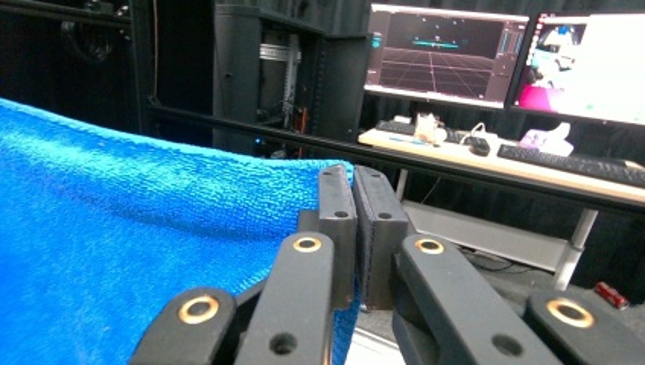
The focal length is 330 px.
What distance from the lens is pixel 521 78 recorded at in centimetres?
129.5

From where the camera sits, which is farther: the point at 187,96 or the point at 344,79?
the point at 344,79

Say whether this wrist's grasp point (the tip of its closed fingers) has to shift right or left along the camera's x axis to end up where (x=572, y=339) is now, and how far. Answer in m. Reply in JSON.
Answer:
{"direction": "right", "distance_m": 0.030}

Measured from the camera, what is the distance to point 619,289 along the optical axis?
1693 millimetres

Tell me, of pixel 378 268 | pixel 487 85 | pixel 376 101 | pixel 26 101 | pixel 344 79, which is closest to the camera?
pixel 378 268

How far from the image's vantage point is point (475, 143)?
1.157m

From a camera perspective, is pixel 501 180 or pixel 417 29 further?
pixel 417 29

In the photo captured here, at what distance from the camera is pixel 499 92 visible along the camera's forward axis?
133.8 cm

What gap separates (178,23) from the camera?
1304 mm

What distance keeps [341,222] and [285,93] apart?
200.6cm

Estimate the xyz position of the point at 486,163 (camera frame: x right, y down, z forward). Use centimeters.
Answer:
(51.4, -5.9, 103.3)

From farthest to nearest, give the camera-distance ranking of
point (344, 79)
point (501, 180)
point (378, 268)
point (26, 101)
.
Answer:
point (344, 79)
point (26, 101)
point (501, 180)
point (378, 268)

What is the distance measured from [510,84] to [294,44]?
115.1 centimetres

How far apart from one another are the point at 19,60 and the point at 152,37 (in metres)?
0.425

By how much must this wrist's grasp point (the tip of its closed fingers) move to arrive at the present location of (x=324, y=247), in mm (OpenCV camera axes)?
(-8, 7, -42)

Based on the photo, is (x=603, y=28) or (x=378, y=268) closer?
(x=378, y=268)

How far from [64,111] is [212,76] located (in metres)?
0.543

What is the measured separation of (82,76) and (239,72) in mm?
572

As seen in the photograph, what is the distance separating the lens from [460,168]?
36.67 inches

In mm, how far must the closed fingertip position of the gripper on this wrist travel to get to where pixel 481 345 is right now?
67

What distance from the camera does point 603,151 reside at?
129.7 cm

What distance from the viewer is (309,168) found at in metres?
0.140

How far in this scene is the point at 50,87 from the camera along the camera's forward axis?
107.9 centimetres

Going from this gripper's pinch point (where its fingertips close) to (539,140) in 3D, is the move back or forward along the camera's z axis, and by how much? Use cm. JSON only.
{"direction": "forward", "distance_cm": 107.3}

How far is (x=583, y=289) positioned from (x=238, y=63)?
208.6 centimetres

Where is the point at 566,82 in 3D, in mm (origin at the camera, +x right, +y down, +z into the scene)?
(904, -368, 1211)

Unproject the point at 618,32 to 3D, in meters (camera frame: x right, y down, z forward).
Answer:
(0.998, -0.504, 1.108)
